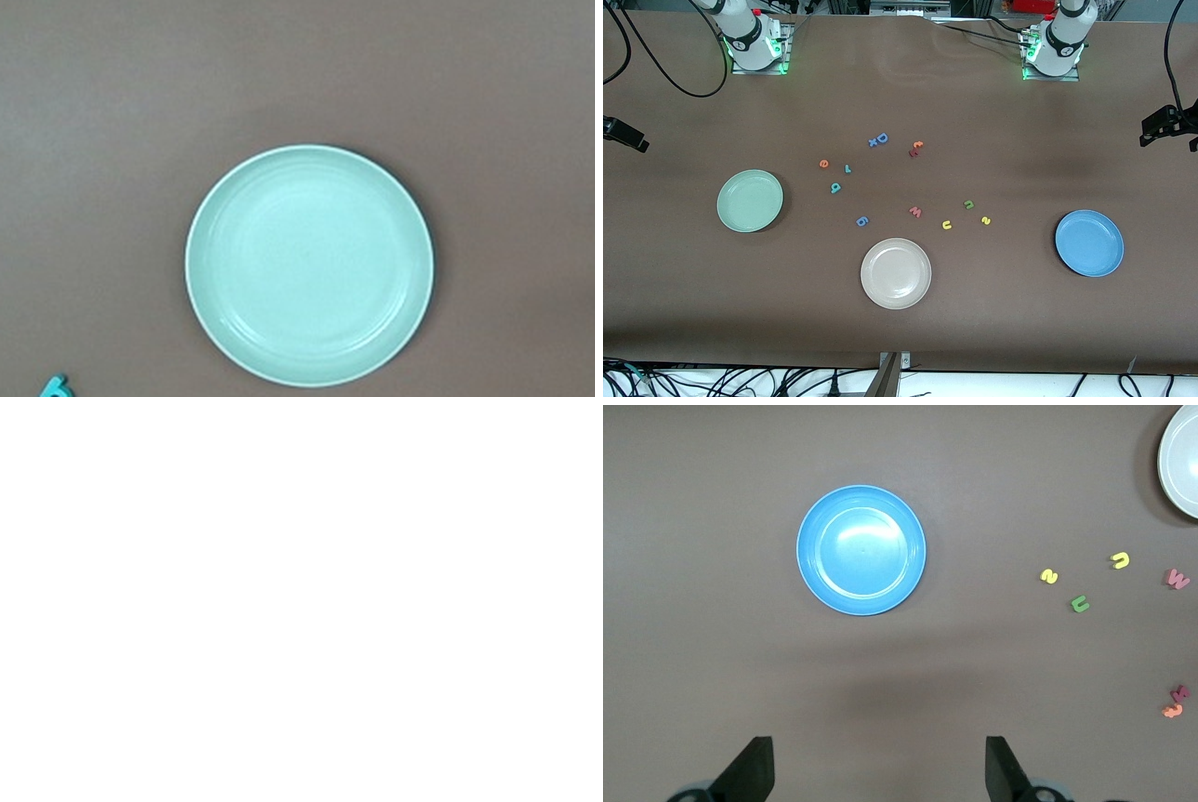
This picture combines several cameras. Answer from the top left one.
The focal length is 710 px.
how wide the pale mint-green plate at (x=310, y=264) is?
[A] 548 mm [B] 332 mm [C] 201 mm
[C]
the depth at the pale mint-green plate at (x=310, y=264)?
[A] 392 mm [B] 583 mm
[B]
